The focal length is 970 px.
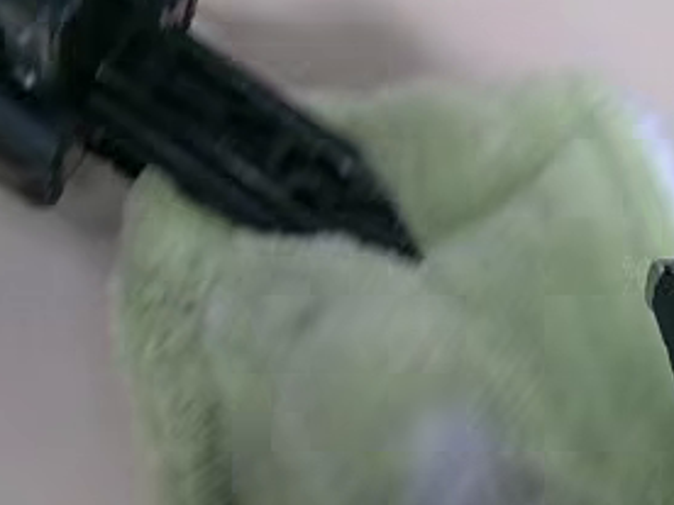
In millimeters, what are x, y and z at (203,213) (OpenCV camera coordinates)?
(-25, -7, 180)

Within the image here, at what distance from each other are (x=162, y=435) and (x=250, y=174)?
5.0cm

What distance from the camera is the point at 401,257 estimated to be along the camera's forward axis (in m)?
0.185

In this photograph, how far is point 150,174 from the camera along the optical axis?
18.4cm

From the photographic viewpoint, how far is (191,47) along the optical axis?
18.3cm

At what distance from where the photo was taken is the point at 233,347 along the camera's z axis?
165 mm

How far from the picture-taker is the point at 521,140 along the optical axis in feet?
0.686

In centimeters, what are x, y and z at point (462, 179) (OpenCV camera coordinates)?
(2.6, -1.5, 20.6)

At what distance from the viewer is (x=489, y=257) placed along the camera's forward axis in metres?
0.193

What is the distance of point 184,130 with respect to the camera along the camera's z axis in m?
0.178

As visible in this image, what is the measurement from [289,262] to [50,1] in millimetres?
62

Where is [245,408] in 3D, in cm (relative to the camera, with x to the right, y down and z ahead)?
(-1.5, 2.6, 15.9)

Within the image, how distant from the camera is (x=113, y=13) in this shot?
0.174 metres

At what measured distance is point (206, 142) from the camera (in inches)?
7.01

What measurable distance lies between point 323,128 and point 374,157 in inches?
0.83
